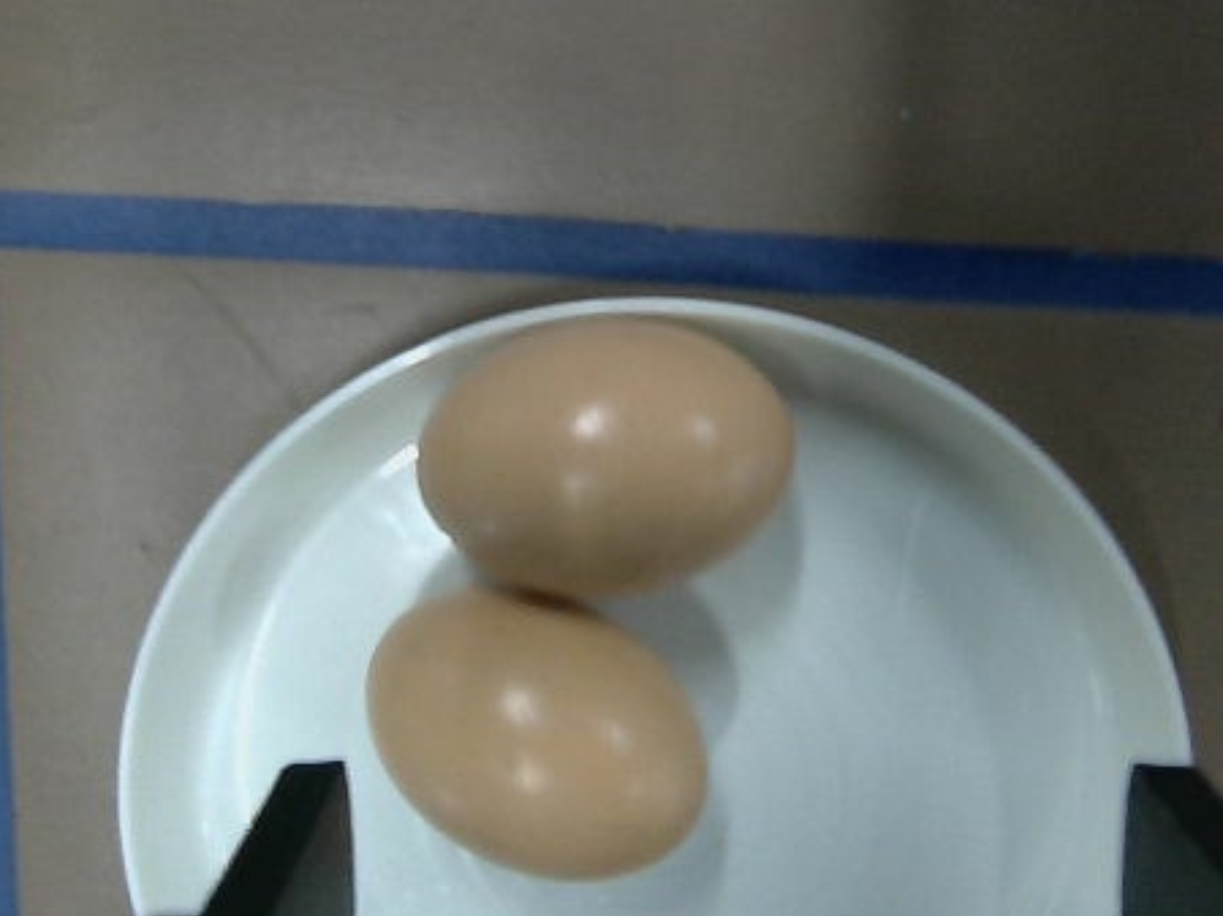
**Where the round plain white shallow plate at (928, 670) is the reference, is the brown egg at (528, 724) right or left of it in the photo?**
Left.

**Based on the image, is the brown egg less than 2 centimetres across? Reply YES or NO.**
NO.

